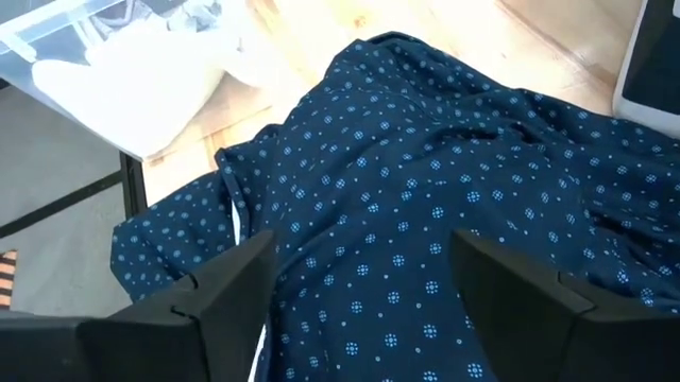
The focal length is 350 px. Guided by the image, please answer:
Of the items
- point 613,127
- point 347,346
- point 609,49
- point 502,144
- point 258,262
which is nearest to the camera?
point 258,262

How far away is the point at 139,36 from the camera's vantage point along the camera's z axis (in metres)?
0.227

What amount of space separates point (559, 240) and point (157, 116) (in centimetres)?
28.7

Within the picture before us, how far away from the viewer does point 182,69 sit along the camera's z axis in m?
0.259

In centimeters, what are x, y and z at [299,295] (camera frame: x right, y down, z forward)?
(-1.7, 4.8, 15.5)

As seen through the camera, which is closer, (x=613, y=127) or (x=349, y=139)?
(x=349, y=139)

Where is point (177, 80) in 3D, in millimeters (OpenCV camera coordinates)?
(-123, -84, 264)

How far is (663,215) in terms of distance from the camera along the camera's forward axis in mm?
198

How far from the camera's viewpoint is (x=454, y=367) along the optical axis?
0.120 meters

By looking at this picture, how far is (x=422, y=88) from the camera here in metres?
0.281

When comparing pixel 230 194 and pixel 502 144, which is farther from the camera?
pixel 230 194

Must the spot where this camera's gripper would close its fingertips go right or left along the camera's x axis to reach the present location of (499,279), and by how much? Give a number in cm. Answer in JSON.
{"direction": "right", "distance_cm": 2.7}

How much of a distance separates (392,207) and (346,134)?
5.7 centimetres

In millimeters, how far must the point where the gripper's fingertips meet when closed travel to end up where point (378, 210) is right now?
51

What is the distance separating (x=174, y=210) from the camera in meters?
0.261

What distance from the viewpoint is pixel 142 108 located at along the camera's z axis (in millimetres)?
268

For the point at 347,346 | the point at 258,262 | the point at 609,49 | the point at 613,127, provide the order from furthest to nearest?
the point at 609,49
the point at 613,127
the point at 347,346
the point at 258,262

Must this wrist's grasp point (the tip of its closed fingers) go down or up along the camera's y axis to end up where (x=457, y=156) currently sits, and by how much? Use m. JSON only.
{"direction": "up", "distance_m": 0.034}

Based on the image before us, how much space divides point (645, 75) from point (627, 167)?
0.055 metres

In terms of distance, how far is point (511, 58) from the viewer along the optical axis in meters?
0.289

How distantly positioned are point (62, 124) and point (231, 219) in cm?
194.0

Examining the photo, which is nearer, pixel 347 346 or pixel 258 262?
pixel 258 262

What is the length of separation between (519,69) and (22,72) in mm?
351

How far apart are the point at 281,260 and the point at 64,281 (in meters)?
1.482

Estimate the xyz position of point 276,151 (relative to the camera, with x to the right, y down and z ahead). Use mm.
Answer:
(-38, -24, 217)

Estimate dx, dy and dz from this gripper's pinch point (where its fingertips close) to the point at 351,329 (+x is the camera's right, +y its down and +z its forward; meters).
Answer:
(-0.005, 0.036, 0.026)

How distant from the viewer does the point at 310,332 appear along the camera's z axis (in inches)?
5.83
